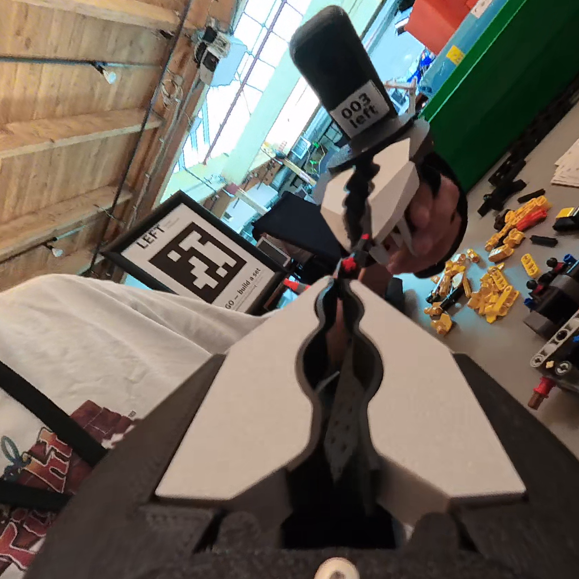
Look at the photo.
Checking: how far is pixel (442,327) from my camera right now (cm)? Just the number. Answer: 31.4
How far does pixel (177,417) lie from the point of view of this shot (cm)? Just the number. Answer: 8.1
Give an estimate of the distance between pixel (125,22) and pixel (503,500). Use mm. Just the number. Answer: 4853
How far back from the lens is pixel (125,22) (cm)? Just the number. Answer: 398.3
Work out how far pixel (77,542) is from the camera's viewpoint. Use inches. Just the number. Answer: 2.4
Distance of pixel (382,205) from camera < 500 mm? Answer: Yes
